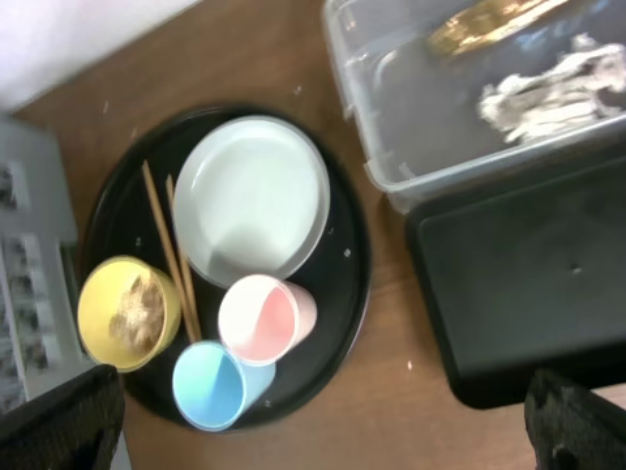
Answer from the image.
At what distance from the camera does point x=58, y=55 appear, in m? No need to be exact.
0.56 m.
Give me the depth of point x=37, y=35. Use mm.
520 mm.
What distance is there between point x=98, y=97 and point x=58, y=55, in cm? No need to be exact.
7 cm.
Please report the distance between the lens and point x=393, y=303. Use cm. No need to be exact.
42 cm.
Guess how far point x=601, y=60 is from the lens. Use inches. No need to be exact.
14 in.
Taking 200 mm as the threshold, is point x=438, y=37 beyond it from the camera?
Yes.
